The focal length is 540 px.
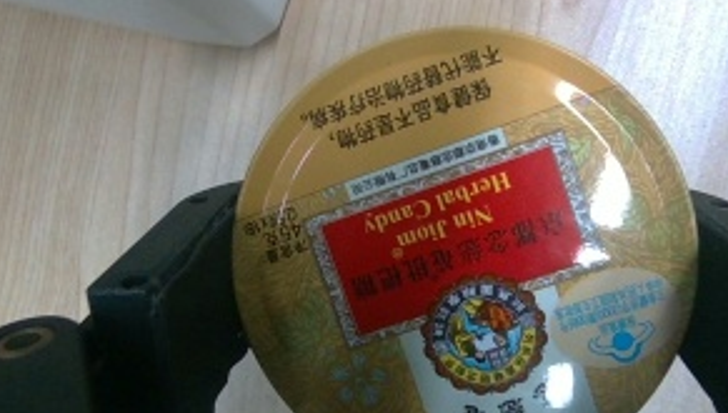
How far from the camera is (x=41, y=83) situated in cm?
18.3

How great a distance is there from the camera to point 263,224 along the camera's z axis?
8.2 centimetres

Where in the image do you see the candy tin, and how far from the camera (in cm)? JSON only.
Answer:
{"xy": [466, 259], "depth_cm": 7.7}

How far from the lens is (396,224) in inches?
3.08

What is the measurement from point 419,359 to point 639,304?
3.3 centimetres

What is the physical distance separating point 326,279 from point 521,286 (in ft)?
0.093

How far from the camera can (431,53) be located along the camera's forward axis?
0.251ft

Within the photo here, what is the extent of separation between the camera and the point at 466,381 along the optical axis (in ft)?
0.259

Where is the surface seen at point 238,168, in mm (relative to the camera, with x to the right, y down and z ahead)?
(-39, -12, 172)

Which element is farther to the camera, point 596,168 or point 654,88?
point 654,88

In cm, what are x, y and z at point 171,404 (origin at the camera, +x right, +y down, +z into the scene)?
(-2.4, 2.5, 7.1)

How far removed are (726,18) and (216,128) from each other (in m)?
0.153

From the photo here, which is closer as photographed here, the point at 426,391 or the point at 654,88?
the point at 426,391

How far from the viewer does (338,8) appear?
0.165 meters

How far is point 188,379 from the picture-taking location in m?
0.074

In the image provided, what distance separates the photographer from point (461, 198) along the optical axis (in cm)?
7.6
